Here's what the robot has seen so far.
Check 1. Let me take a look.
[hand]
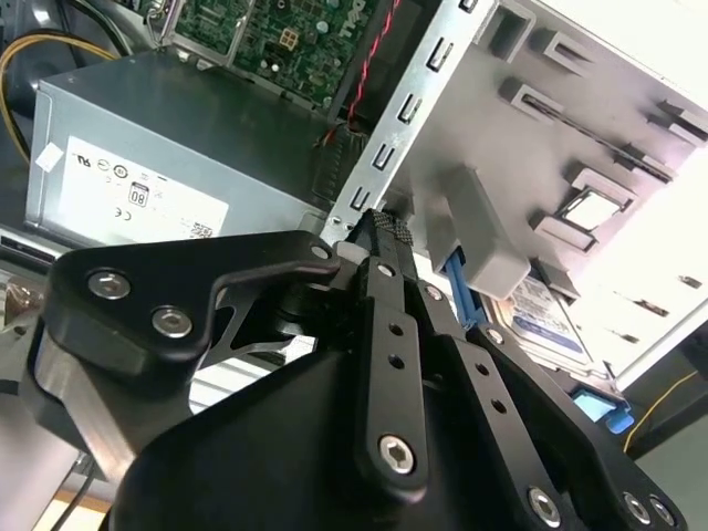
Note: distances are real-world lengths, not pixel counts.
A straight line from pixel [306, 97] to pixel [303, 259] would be 9.8 inches long.
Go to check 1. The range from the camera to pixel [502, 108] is 13.0 inches.
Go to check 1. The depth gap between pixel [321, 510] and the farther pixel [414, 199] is 12.4 inches.
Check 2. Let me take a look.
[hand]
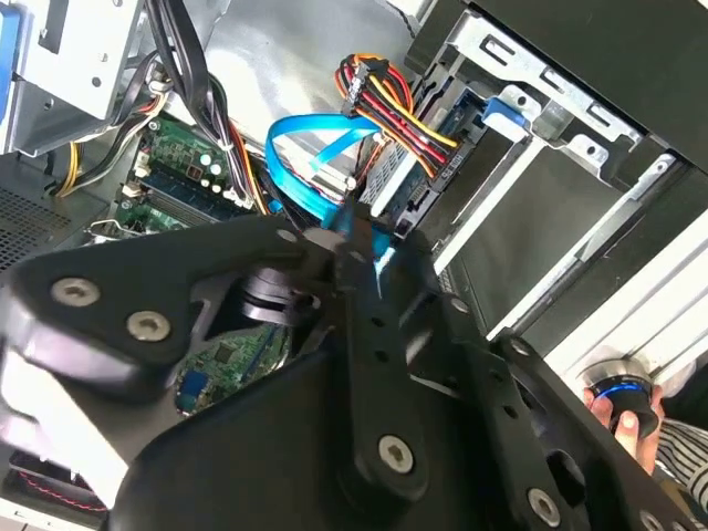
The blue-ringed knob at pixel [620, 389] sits 16.3 inches from the camera.
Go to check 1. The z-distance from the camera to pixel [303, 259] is 4.2 inches.
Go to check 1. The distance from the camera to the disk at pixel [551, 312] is 13.1 inches.
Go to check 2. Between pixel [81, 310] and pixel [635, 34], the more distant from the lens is pixel [635, 34].
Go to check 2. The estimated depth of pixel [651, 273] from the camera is 15.1 inches.
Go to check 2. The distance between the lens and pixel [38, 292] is 2.5 inches.
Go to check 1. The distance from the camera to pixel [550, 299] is 13.9 inches.
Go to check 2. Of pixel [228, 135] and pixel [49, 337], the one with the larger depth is pixel [228, 135].
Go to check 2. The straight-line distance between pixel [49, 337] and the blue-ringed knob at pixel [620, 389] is 18.7 inches.
